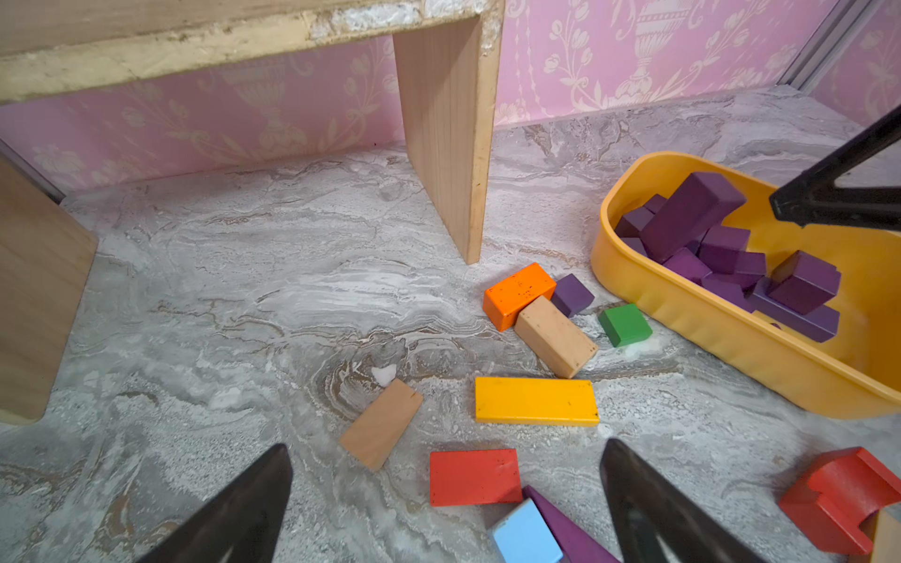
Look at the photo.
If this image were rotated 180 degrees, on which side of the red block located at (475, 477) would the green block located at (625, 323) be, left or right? left
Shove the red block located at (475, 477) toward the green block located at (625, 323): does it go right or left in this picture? right
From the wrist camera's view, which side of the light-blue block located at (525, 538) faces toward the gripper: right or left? left
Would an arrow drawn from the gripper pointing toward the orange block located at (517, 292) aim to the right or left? right
